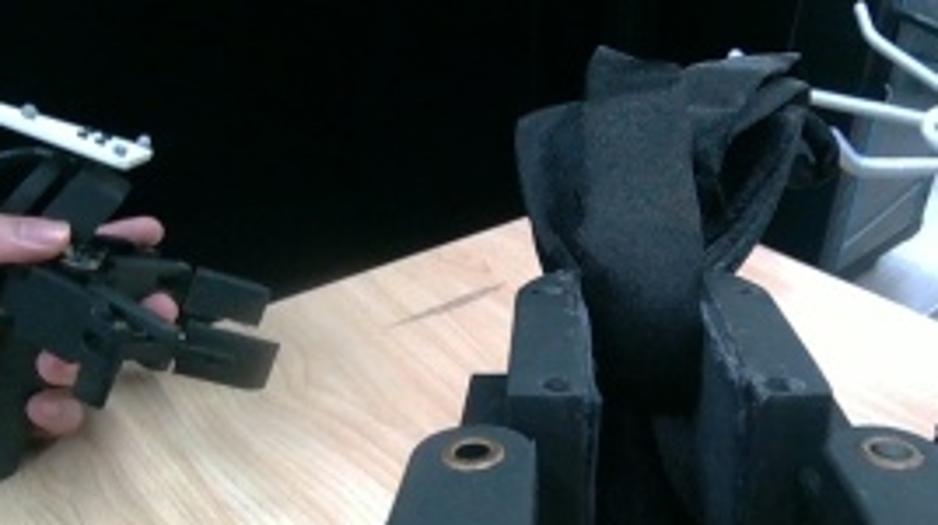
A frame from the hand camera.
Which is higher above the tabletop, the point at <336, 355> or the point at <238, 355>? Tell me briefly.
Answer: It's the point at <238, 355>.
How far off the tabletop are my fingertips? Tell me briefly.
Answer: The tips are 19.6 centimetres up.
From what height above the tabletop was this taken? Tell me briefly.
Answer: It's 25.8 centimetres up.
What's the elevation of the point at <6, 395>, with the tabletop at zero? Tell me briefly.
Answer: Its height is 4.3 centimetres.
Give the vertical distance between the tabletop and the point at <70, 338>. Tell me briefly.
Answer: Its height is 8.8 centimetres.
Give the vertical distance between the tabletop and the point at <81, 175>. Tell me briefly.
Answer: Its height is 13.8 centimetres.
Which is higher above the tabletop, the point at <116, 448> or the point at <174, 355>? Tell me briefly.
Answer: The point at <174, 355> is higher.
